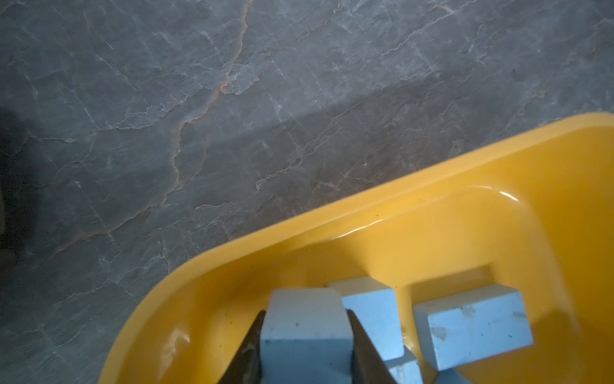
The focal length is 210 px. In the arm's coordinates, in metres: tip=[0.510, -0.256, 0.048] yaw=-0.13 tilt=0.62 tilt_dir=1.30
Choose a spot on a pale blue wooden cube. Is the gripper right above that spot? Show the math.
Pale blue wooden cube: at (305, 332)
Where the gripper would land: (305, 315)
Error right in the image ~ -0.003 m
Error up in the image ~ 0.004 m
Image right, in the arm's axes = (cos(yaw), sin(yaw)) = (cos(-0.13), sin(-0.13)) = (0.992, -0.130)
Image up, in the arm's axes = (-sin(yaw), cos(yaw)) = (0.130, 0.992)
Move = error right * image right + error up * image up = -0.003 * (0.992, -0.130) + 0.004 * (0.130, 0.992) = (-0.002, 0.004) m
New position = tip + move = (0.510, -0.256) + (-0.002, 0.004) = (0.508, -0.252) m
Distance to move = sqrt((-0.002)**2 + 0.004**2) = 0.004 m
Lined up (within 0.02 m)? 0.004 < 0.02, so yes
